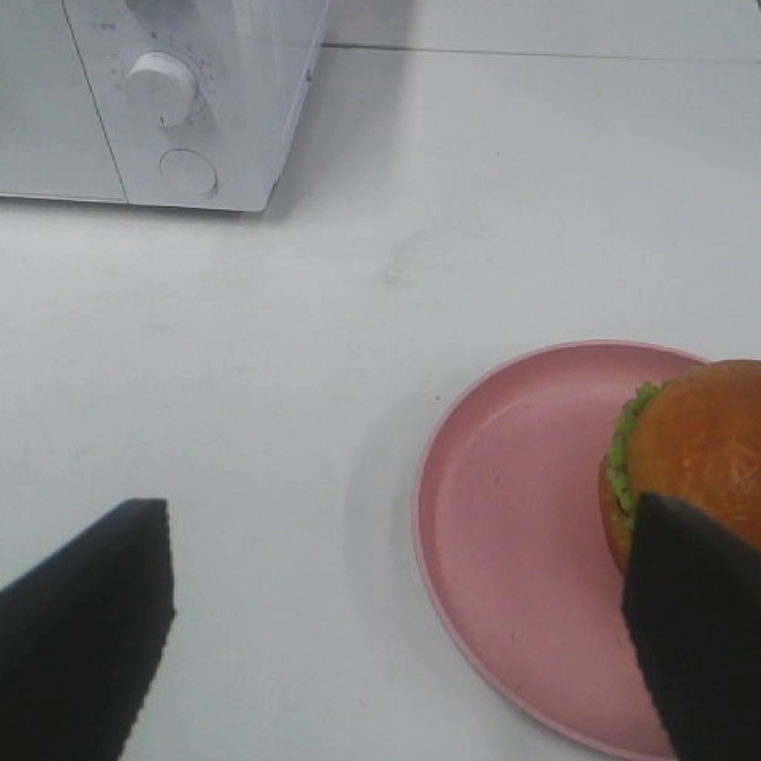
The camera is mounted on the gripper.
**Question:** How far off are the gripper fingertips from the burger @ (755, 468)?
**Answer:** ~21.3 centimeters

**Question:** The pink plate @ (527, 523): how far in front of the fingers, along the direction the hand points?
**Answer:** ~22.6 centimeters

**Question:** For alignment with the pink plate @ (527, 523), would you move the gripper left or right?
**Answer:** right

